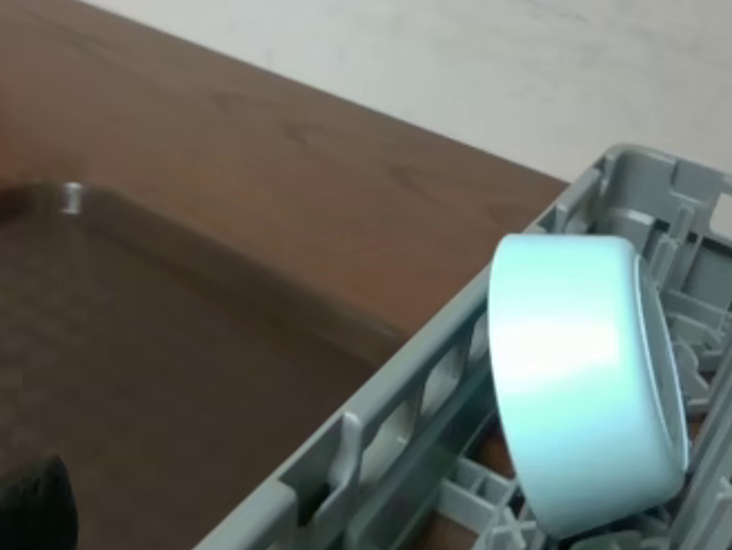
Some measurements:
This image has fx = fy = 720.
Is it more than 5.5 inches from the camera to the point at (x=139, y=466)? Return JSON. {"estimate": true}
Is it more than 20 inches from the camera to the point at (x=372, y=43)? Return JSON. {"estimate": true}
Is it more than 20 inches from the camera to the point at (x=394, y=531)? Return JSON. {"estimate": false}
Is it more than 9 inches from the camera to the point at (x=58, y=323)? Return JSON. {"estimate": true}
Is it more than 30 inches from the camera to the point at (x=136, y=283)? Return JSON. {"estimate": false}
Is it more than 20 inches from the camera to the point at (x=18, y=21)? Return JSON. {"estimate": true}
